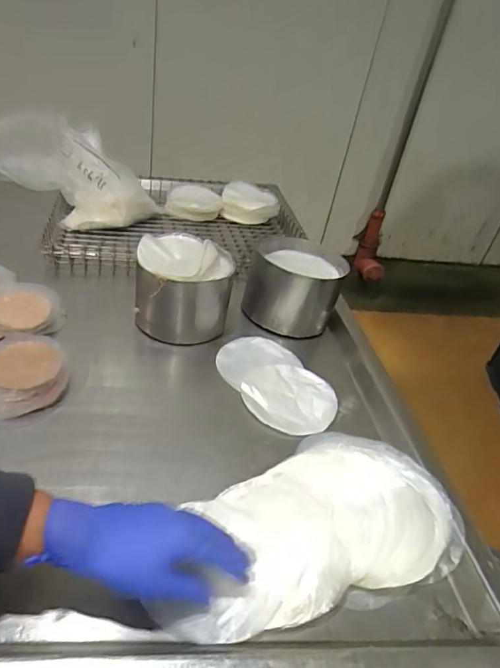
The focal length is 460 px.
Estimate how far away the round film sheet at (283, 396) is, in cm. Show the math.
Opposite edges: (242, 400), (337, 400)
Actual span ≈ 12.8 cm
Apparent span = 337 - 242 = 95 px
Depth = focal length · actual span / apparent span = 460 · 12.8 / 95 = 62.0 cm
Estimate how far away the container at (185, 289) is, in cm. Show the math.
Opposite edges: (183, 233), (183, 345)
Actual span ≈ 17.3 cm
Apparent span = 345 - 233 = 112 px
Depth = focal length · actual span / apparent span = 460 · 17.3 / 112 = 71.1 cm
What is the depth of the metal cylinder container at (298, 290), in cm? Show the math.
Opposite edges: (309, 241), (271, 332)
Actual span ≈ 16.7 cm
Apparent span = √((309 - 271)² + (332 - 241)²) = 99 px
Depth = focal length · actual span / apparent span = 460 · 16.7 / 99 = 77.6 cm
